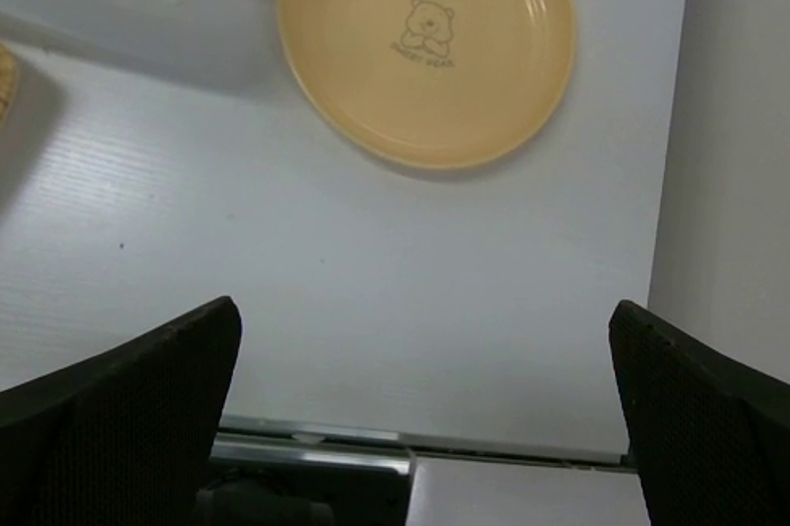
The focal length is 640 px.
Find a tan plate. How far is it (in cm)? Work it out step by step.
Position in the image: (428, 21)
Endpoints: (279, 17), (573, 17)
Size in the image = 573 - 279 = 294 px
Physical size: about 20.2 cm
Distance = focal length * physical size / size in the image = 640 * 20.2 / 294 = 44.0 cm
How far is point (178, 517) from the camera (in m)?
0.115
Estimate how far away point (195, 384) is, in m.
0.122
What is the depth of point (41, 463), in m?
0.076
